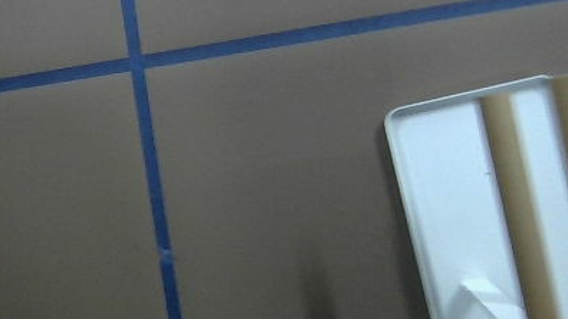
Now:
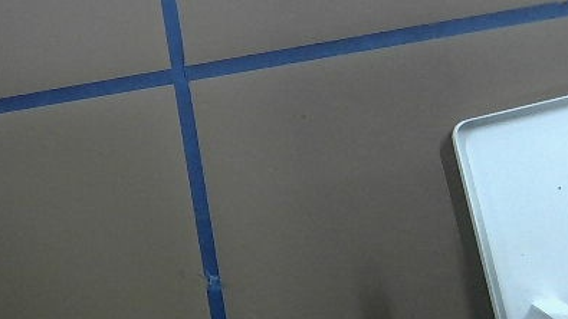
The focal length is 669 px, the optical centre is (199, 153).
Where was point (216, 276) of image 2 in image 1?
[168, 250]
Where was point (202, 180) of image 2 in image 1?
[155, 161]
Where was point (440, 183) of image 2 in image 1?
[375, 167]
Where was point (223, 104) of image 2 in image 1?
[176, 90]
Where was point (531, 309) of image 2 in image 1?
[460, 288]
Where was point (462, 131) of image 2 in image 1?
[394, 119]
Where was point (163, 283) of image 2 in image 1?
[118, 256]
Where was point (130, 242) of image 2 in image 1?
[89, 217]
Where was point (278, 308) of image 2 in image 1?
[223, 281]
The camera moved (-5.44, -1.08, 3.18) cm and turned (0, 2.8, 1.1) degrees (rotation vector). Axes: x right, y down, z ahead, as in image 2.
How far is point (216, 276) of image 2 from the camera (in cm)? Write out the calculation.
In image 1: (168, 250)
Lens distortion: small
Corrected for the turn = (168, 250) rotated by (0, -2.8, -1.1) degrees = (137, 251)
Shift in x = 137 − 216 = -79 px
Pixels from centre = 137 − 199 = -62 px
Depth = (focal length × move right − pixels from centre × move ahead) / shift = (669 × (-5.44) − (-62) × 3.18) / (-79) = (-3639.36 − (-197.16)) / (-79) = -3442.2 / (-79) = 43.6 cm
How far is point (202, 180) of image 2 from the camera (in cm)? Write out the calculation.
In image 1: (155, 161)
Lens distortion: small
Corrected for the turn = (155, 161) rotated by (0, -2.8, -1.1) degrees = (122, 162)
Shift in x = 122 − 202 = -80 px
Pixels from centre = 122 − 199 = -77 px
Depth = (focal length × move right − pixels from centre × move ahead) / shift = (669 × (-5.44) − (-77) × 3.18) / (-80) = (-3639.36 − (-244.86)) / (-80) = -3394.5 / (-80) = 42.4 cm
